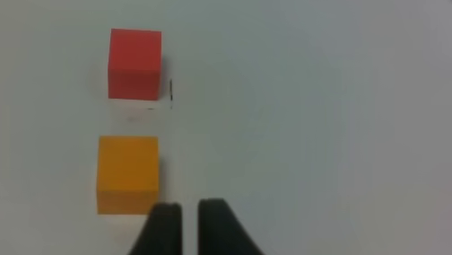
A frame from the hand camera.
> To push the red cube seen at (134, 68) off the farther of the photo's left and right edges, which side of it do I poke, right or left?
left
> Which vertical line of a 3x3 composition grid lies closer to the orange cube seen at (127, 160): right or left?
left
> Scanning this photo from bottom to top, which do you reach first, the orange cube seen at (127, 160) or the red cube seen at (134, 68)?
the orange cube
